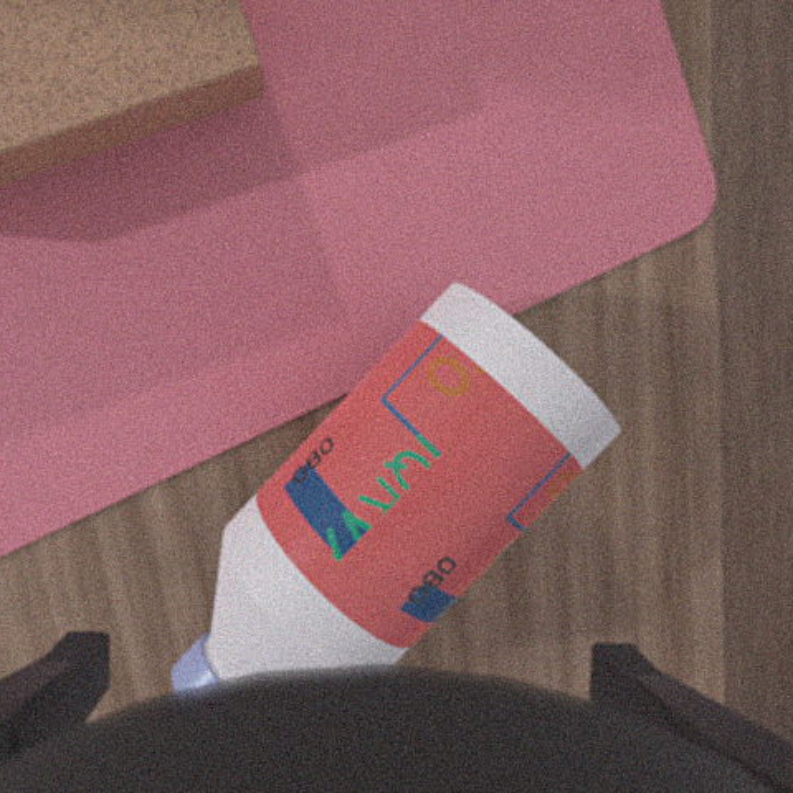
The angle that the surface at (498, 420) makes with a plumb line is 76 degrees.
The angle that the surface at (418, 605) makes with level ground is 27 degrees.
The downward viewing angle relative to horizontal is 75 degrees.
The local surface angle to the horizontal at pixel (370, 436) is 52 degrees.
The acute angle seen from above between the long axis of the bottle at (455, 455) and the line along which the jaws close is 48 degrees.
